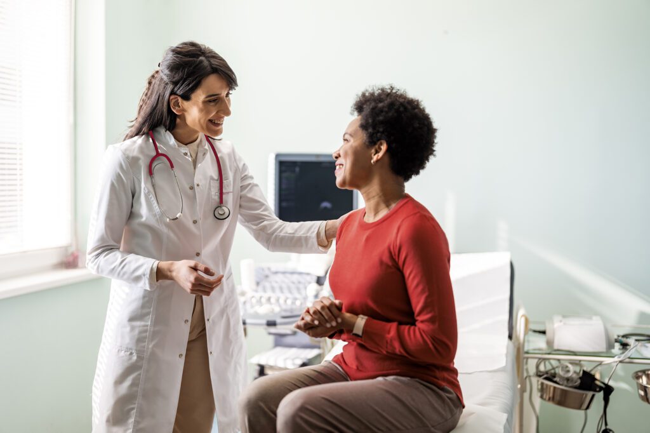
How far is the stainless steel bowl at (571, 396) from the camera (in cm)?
213.9
